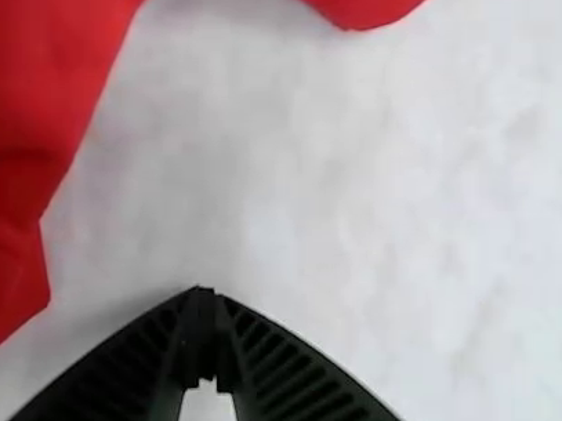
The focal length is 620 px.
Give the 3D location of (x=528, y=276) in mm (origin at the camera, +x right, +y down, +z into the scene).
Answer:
(51, 14, 133)

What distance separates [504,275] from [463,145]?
29 millimetres

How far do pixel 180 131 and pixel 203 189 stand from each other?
0.041 ft

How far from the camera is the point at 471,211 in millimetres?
130

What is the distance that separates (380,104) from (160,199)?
1.89 inches

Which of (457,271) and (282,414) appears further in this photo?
(457,271)

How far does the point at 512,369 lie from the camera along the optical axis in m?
0.136

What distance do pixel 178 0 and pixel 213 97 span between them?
0.019m

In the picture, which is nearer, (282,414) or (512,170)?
(282,414)

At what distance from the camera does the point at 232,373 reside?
0.110m

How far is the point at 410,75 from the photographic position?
0.411ft

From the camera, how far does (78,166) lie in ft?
0.404

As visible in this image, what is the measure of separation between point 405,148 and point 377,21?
0.083 ft

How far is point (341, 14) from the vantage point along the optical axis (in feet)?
0.393

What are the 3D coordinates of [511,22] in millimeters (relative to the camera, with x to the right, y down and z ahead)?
(45, -36, 125)

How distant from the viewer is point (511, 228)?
0.131 meters

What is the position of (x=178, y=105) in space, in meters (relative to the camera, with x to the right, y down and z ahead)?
(-0.020, -0.021, 0.123)

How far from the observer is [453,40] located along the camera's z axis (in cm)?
12.5

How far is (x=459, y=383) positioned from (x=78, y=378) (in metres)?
0.081

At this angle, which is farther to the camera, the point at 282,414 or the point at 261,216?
the point at 261,216

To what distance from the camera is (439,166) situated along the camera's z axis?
0.128 m
